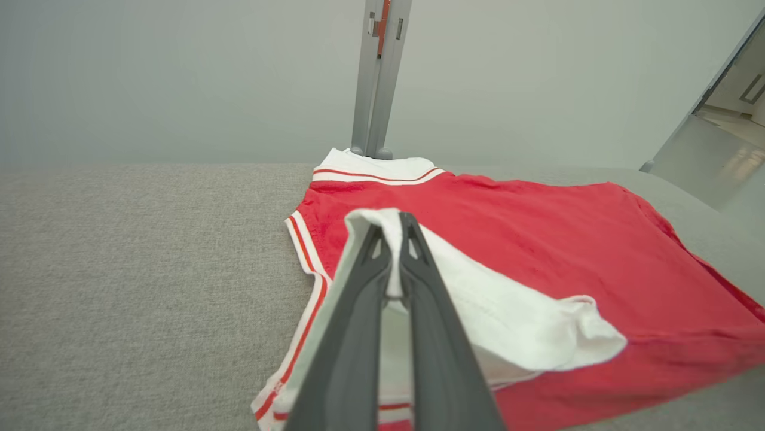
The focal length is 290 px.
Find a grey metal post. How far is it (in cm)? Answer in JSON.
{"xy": [379, 72], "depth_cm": 56.8}
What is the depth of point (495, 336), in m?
0.101
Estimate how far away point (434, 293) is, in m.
0.072
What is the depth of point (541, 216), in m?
0.310
